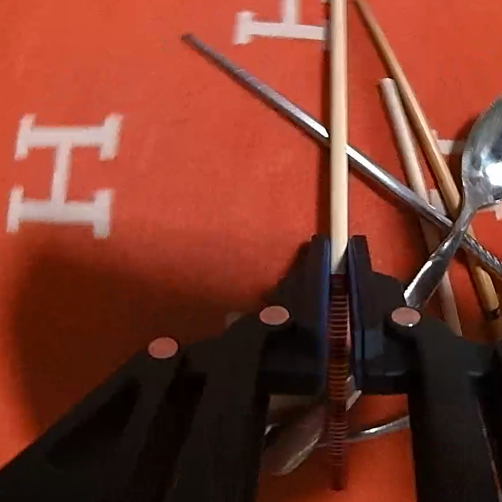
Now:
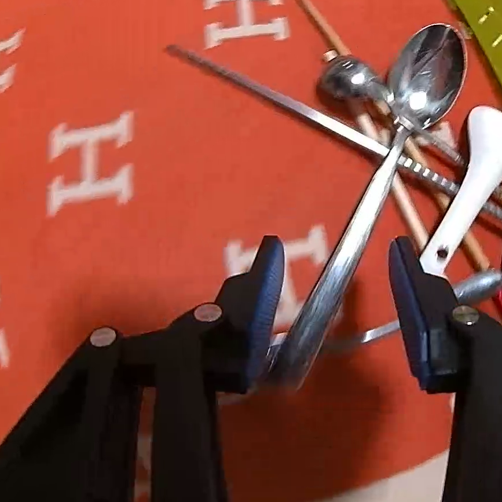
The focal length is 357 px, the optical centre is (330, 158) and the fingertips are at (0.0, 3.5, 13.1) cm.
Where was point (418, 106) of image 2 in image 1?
[497, 182]
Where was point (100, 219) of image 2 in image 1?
[66, 253]
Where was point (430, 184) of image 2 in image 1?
[475, 259]
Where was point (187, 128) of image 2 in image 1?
[193, 154]
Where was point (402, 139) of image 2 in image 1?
[469, 217]
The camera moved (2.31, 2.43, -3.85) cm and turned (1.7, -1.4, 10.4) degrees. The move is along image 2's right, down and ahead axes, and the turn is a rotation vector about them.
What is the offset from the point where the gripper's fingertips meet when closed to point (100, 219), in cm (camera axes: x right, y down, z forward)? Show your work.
Match in image 1: (66, 253)
Lens distortion: too large to triangulate
Depth by eye ≈ 13.9 cm
Right of the camera ≈ -10.7 cm
Down from the camera ≈ 2.9 cm
From the fingertips = (right, down, depth) − fingertips = (-10.7, 2.9, 13.9) − (0.0, 3.5, 13.1) = (-10.7, -0.6, 0.8) cm
Would the fingertips close on that exact spot? no
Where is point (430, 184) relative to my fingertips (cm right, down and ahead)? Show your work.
Match in image 1: (475, 259)
Lens distortion: too large to triangulate
Depth by eye ≈ 17.9 cm
Right of the camera = (x − centre x) × depth / focal length = (430 − 330) × 17.9 / 357 = 5.0 cm
Down from the camera = (y − centre y) × depth / focal length = (184 − 158) × 17.9 / 357 = 1.3 cm
From the fingertips = (right, down, depth) − fingertips = (5.0, 1.3, 17.9) − (0.0, 3.5, 13.1) = (5.0, -2.2, 4.8) cm
Would the fingertips close on that exact spot? no
